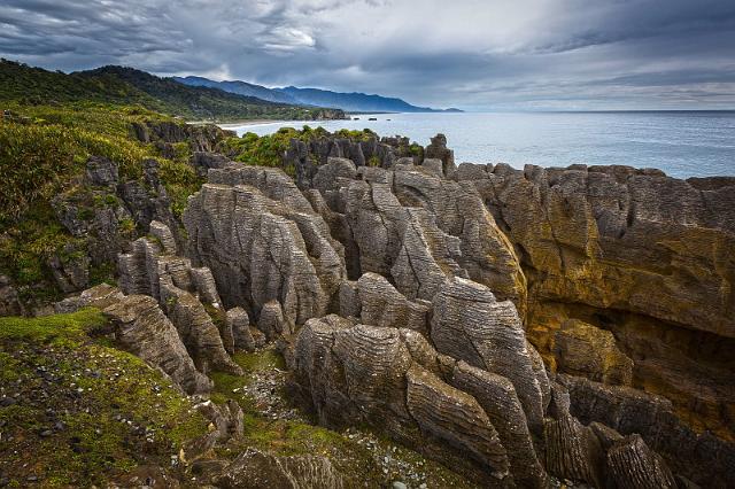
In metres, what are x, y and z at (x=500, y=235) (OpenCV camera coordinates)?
(7.77, -0.50, 23.00)

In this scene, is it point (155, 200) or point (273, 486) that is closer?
point (273, 486)

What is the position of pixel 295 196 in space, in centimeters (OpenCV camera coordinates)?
(-439, -292, 2403)

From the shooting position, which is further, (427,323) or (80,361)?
(427,323)

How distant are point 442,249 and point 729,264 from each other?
1682 cm

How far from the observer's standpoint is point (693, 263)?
22984mm

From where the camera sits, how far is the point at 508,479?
10453mm

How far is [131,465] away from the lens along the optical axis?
8016 millimetres

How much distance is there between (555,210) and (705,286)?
9.10 metres

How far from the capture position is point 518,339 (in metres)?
12.2

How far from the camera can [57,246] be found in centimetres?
3194

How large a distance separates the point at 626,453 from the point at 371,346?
7.67m

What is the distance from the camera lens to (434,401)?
1060cm

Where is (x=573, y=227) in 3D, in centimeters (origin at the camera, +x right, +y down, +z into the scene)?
(1341, -108, 2553)

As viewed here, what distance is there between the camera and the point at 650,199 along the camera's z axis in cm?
2744

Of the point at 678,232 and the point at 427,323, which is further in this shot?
the point at 678,232

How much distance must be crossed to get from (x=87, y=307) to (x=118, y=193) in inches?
1144

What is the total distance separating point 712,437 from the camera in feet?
45.2

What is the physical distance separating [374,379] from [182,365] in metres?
6.99

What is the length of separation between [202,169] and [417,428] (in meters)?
52.4

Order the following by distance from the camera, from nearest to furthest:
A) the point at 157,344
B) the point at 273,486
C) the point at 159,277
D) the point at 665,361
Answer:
the point at 273,486
the point at 157,344
the point at 159,277
the point at 665,361

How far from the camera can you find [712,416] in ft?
64.2

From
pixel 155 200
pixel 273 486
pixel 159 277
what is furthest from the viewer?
pixel 155 200
